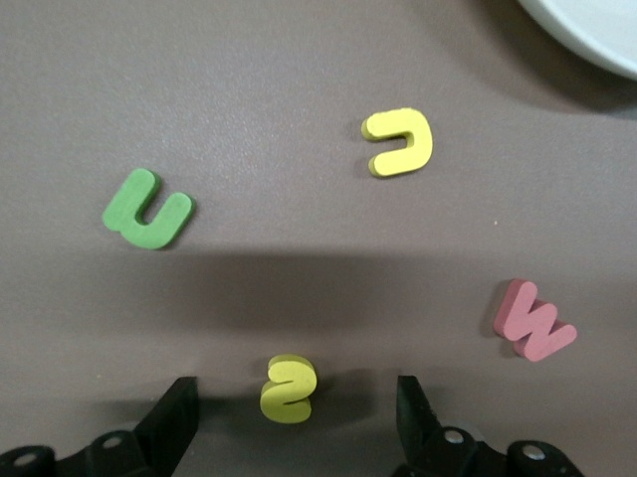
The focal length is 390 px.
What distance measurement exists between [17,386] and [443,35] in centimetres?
20.5

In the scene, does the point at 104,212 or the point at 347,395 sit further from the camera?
the point at 347,395

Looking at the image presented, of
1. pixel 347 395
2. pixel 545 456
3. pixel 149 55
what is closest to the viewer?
pixel 545 456

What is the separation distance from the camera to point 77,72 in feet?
0.428

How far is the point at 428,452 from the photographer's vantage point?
0.100 metres

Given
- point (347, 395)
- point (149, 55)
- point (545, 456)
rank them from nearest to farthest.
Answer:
point (545, 456), point (149, 55), point (347, 395)

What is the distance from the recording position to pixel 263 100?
141mm

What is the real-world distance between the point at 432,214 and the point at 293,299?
65 mm

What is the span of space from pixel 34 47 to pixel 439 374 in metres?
0.192

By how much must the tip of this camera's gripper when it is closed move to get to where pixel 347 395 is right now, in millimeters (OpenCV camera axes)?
(21, 0, -8)

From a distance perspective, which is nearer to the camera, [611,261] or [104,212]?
[104,212]

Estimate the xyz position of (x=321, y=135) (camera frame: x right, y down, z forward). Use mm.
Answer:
(0, -40, 145)

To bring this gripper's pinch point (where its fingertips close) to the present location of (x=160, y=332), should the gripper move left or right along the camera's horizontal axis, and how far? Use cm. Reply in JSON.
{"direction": "left", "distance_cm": 4.9}

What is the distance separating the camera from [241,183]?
0.142m

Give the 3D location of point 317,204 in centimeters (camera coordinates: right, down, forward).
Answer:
(-0.2, -1.5, 14.7)

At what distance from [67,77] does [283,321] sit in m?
0.114

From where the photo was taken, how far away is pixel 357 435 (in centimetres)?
15.9

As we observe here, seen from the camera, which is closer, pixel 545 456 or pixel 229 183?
pixel 545 456

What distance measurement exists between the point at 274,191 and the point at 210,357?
6.8 cm

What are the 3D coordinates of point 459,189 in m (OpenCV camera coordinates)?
(0.056, -0.022, 0.155)

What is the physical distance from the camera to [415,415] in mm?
121

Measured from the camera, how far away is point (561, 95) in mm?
158

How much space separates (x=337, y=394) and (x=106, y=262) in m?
0.101

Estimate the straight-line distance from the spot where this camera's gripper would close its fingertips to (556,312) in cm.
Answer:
11.8

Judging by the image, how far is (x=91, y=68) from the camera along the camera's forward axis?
0.131 meters

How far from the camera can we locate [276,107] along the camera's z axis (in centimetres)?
14.2

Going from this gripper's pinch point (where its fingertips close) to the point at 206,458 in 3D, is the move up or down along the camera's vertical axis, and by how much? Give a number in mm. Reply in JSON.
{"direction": "down", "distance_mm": 22}
